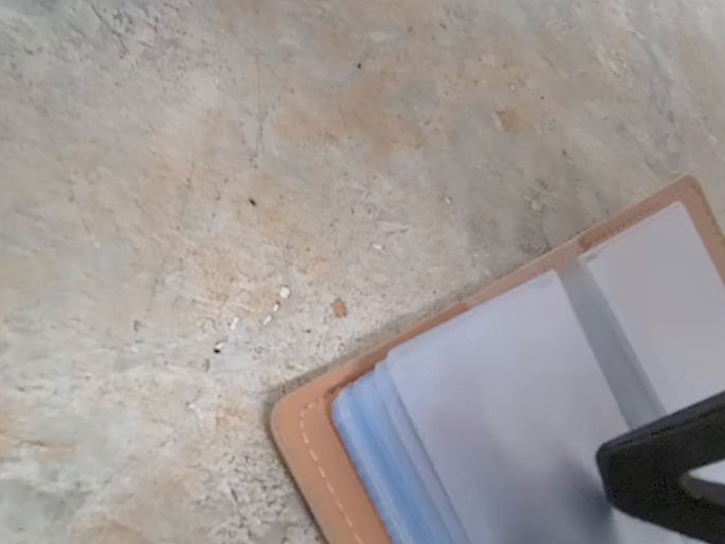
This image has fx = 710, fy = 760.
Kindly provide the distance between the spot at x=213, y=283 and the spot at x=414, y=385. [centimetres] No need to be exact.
4
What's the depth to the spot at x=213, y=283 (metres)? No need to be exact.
0.12
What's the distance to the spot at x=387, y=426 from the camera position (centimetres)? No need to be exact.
13
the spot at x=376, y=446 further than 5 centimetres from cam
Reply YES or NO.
YES
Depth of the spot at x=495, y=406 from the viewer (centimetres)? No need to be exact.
15
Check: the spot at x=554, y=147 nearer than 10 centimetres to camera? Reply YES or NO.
NO
